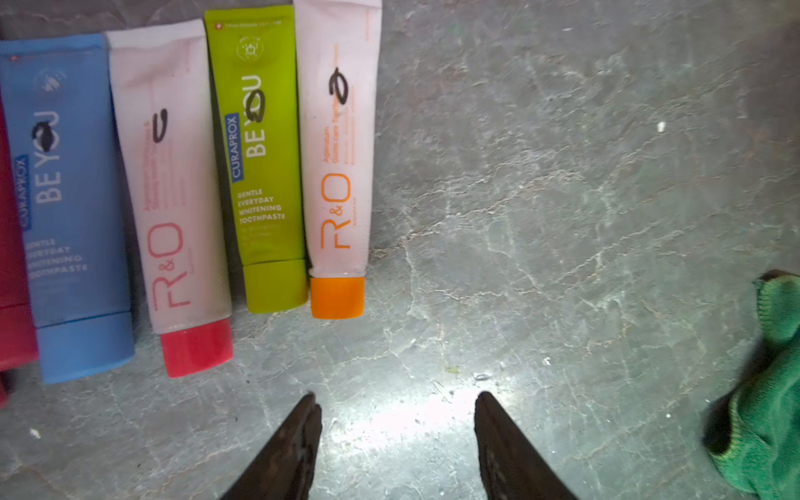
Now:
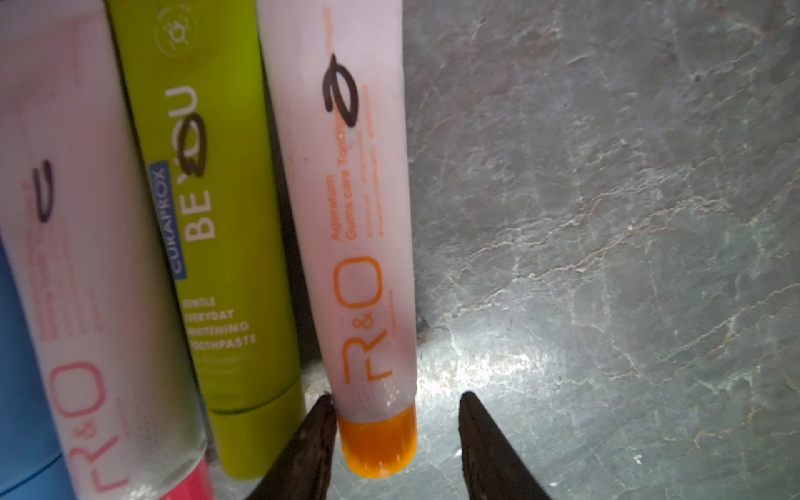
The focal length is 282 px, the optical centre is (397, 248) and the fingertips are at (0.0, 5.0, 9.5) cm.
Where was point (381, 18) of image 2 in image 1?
[366, 51]
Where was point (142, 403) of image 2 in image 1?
[204, 254]
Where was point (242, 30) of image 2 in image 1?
[289, 51]
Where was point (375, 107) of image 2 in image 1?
[357, 97]
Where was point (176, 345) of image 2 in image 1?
[221, 232]
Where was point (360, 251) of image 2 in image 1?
[339, 170]
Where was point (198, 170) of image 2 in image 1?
[258, 119]
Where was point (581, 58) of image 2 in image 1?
[480, 83]
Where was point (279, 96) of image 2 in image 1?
[303, 83]
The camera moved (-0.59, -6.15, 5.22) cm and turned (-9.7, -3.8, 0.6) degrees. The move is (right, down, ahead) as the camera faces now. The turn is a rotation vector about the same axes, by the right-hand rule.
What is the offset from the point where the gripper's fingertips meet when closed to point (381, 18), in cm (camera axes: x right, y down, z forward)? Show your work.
Same point in image 1: (366, 51)
Lens distortion: small, but non-square pixels can throw off triangulation
Estimated depth ≈ 7.7 cm
Right of the camera ≈ -0.4 cm
Down from the camera ≈ -5.9 cm
Offset = (right, down, depth) − fingertips = (-0.4, -5.9, 7.7) − (0.0, 5.0, 9.5) = (-0.4, -10.9, -1.8) cm
Is that point where the fingertips would close? no
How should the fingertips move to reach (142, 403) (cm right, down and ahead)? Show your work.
Same point in image 1: (204, 254)
Lens distortion: small
Without the rotation = (204, 254) rotated by (9.7, 3.8, -0.6) degrees = (228, 209)
Disparity in y = 209 − 403 = -194 px
Pixels from centre = 209 − 248 = -39 px
Depth = (focal length × move down − pixels from centre × move ahead) ÷ disparity = (282 × (-6.15) − (-39) × 5.22) ÷ (-194) = (-1734.3 − (-203.58)) ÷ (-194) = -1530.72 ÷ (-194) = 7.9 cm
Right of the camera ≈ -7.2 cm
Down from the camera ≈ 4.1 cm
Offset = (right, down, depth) − fingertips = (-7.2, 4.1, 7.9) − (0.0, 5.0, 9.5) = (-7.2, -0.9, -1.6) cm
Is that point where the fingertips would close? no
